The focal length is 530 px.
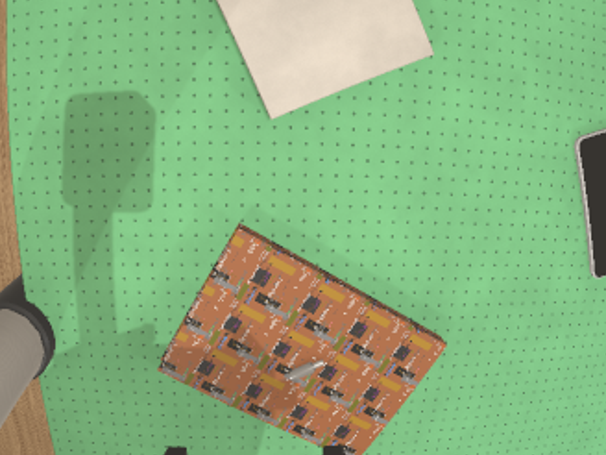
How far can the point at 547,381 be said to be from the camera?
550 millimetres

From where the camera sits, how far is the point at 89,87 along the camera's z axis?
0.425 metres

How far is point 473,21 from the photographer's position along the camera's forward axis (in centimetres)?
44.5

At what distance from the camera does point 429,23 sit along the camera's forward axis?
0.442 metres

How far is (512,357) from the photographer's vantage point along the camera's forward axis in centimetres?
53.5

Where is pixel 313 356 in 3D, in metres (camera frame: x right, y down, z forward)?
(0.010, 0.120, 0.485)

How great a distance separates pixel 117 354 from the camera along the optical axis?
0.488 m

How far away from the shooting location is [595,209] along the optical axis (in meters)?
0.494

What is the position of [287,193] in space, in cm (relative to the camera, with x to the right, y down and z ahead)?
(-1.4, -3.0, 46.7)

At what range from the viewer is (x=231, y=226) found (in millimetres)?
469
